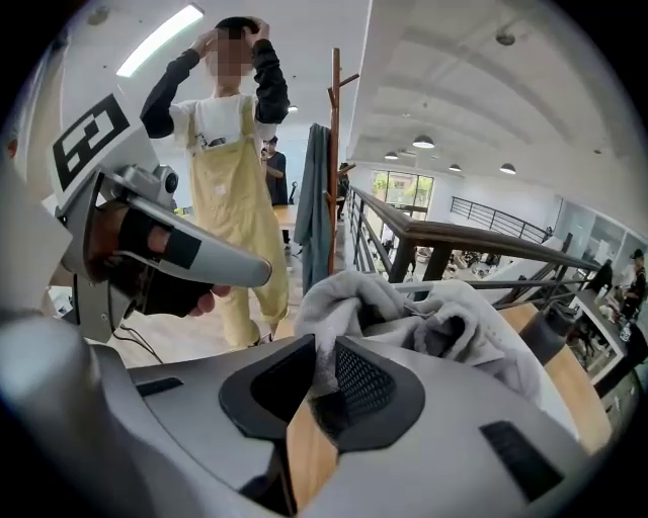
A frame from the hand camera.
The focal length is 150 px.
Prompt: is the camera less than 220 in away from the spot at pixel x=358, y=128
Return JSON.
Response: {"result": true}

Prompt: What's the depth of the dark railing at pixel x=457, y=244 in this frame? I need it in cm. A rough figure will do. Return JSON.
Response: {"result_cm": 41}

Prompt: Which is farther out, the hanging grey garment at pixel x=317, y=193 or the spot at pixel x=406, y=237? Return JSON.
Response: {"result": "hanging grey garment at pixel x=317, y=193"}

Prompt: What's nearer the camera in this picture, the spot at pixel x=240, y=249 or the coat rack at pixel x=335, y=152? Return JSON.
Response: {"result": "spot at pixel x=240, y=249"}

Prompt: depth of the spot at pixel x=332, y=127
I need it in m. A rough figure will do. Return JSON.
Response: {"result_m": 0.49}

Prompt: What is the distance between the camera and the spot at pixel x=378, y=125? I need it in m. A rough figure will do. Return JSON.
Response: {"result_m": 3.18}

